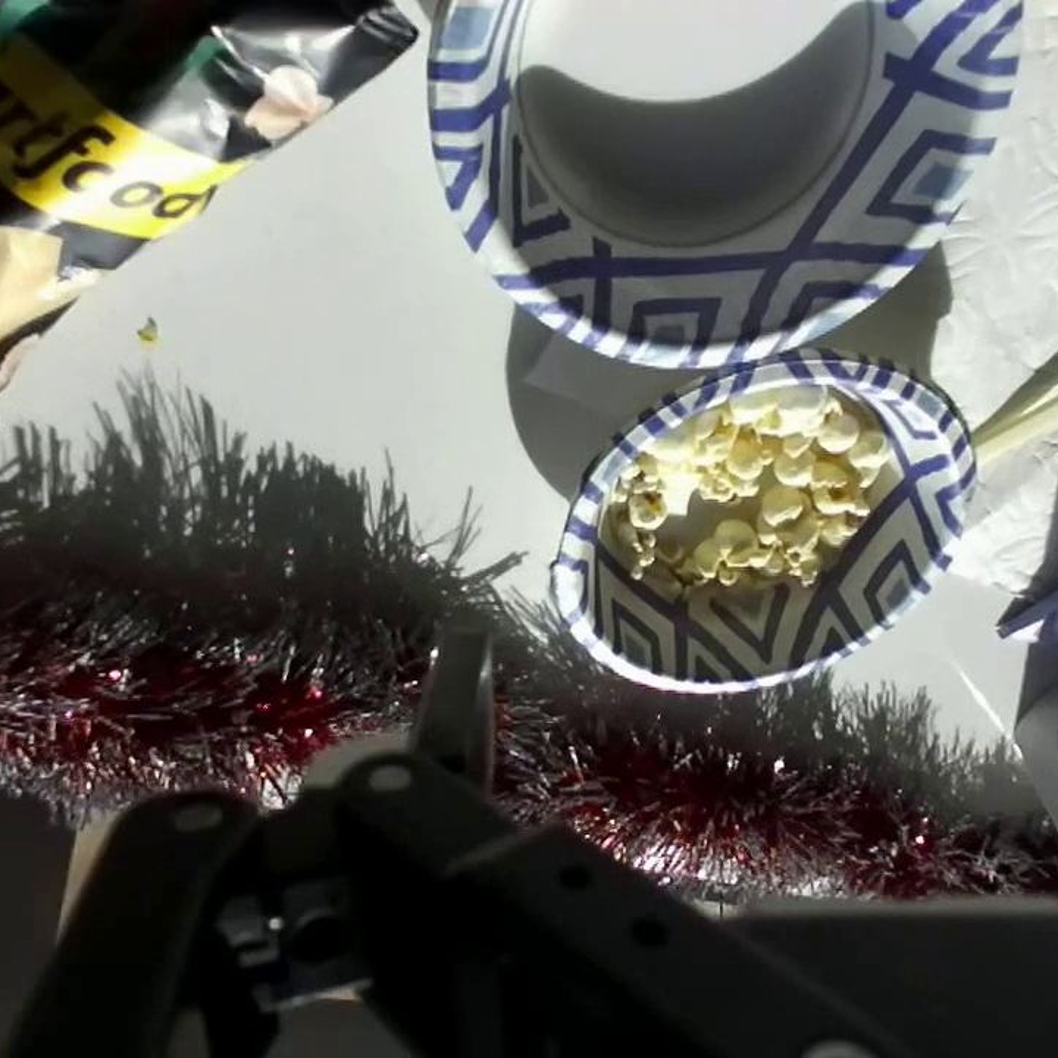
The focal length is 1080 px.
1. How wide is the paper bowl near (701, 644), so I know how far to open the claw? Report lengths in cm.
about 14.4 cm
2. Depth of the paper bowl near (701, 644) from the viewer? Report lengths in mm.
about 400 mm
